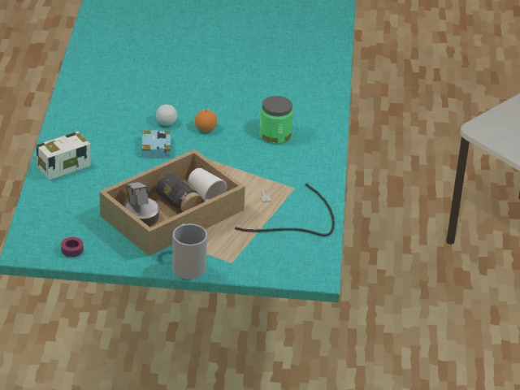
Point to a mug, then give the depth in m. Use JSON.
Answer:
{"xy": [189, 251], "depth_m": 3.863}

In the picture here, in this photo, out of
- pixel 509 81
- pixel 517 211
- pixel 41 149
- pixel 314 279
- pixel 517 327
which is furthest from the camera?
pixel 509 81

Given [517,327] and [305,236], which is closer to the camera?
[305,236]

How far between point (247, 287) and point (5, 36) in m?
2.83

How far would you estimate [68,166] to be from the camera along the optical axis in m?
4.22

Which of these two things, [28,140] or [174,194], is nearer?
[174,194]

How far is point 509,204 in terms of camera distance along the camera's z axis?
5708 mm

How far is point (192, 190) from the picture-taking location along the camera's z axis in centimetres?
408.8

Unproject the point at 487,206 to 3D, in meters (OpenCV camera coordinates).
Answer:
(0.784, 0.041, 5.691)

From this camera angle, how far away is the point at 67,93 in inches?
178.23

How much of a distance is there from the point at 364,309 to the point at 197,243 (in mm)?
1391

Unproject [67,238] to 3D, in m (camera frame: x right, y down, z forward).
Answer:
(-0.467, 0.105, 3.986)

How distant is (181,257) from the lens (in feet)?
12.73

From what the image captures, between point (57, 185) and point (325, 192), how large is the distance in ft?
2.24

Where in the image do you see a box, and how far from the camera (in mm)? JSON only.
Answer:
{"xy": [156, 144], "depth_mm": 4304}

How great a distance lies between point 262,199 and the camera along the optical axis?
4173mm

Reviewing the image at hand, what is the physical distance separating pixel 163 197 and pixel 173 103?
1.522 feet

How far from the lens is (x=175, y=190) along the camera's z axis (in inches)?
161.02

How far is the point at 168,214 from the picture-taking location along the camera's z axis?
410.7 cm
